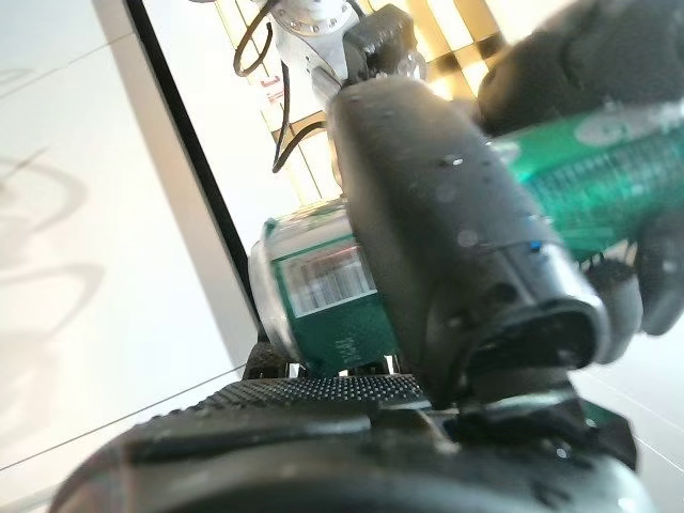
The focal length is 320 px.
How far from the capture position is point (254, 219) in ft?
1.246

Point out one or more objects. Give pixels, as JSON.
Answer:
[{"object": "can", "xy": [321, 294]}]

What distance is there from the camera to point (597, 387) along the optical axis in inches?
14.28
